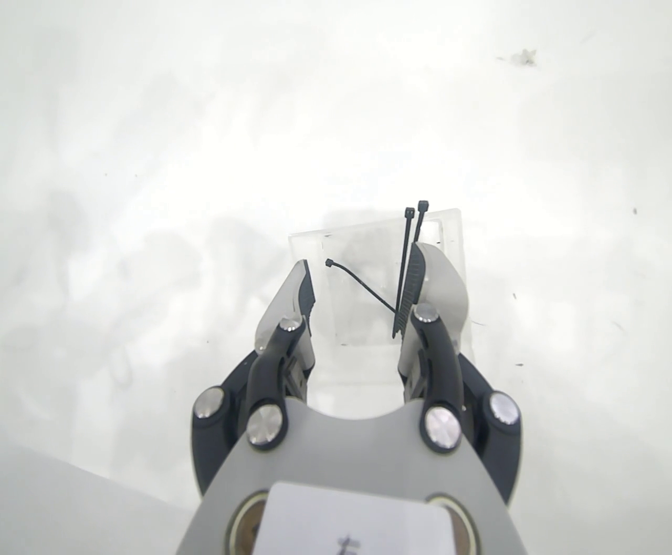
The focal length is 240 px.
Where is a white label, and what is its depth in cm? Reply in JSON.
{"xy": [304, 519], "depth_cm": 4.3}
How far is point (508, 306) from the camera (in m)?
0.151
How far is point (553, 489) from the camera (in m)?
0.159
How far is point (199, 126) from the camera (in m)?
0.182
